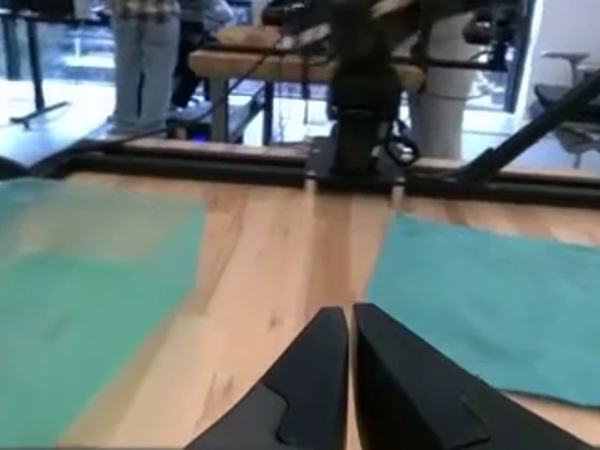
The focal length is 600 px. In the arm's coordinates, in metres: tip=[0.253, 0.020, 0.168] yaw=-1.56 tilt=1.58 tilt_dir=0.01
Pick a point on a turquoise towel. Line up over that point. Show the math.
Turquoise towel: at (589, 325)
Going straight down, the gripper lands: below the image
Offset right in the image ≈ 0.243 m
Offset up in the image ≈ 0.330 m
Image right, in the arm's axes = (cos(yaw), sin(yaw)) = (cos(-1.56), sin(-1.56)) = (0.011, -1.000)
Image up, in the arm's axes = (-sin(yaw), cos(yaw)) = (1.000, 0.011)
Move = offset right · image right + offset up · image up = 0.243 · (0.011, -1.000) + 0.330 · (1.000, 0.011) = (0.333, -0.239) m
New position = tip + move = (0.253, 0.020) + (0.333, -0.239) = (0.586, -0.219) m
Length of the move = √(0.333² + (-0.239)²) = 0.410 m
Lined up before the move (within 0.02 m)? 0.410 ≥ 0.02, so no
